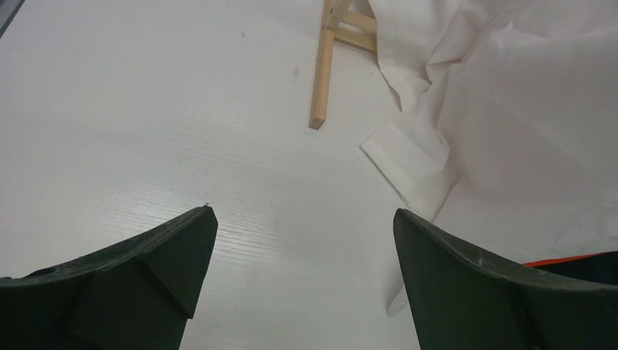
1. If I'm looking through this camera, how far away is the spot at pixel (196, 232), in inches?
5.0 in
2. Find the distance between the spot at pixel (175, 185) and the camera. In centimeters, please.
29.4 cm
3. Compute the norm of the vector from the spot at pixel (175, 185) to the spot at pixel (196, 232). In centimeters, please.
18.6 cm
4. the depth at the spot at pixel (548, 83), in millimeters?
249 mm
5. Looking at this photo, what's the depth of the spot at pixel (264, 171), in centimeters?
32.7 cm
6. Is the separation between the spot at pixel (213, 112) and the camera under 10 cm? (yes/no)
no
